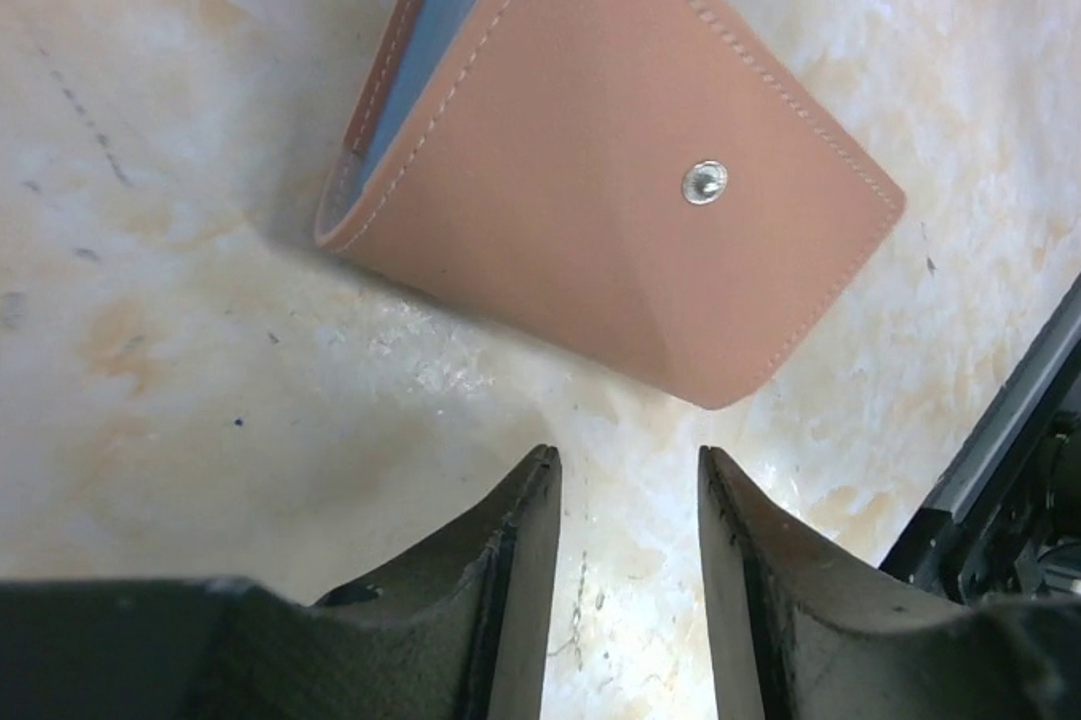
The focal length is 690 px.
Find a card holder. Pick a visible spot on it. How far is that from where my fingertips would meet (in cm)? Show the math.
Where the fingertips would meet: pixel (627, 465), depth ≈ 14.9 cm
Card holder: pixel (599, 179), depth ≈ 12.2 cm
Ahead = object depth − fingertip depth = 12.2 − 14.9 = -2.7 cm
Right of the fingertips ≈ -0.5 cm
Down from the fingertips ≈ -5.4 cm
Straight-line distance = √(ahead² + right² + down²) = √((-2.7)² + (-0.5)² + (-5.4)²) = 6.1 cm
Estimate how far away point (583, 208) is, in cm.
12.4
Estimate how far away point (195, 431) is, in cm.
12.3
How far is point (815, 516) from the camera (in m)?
0.242
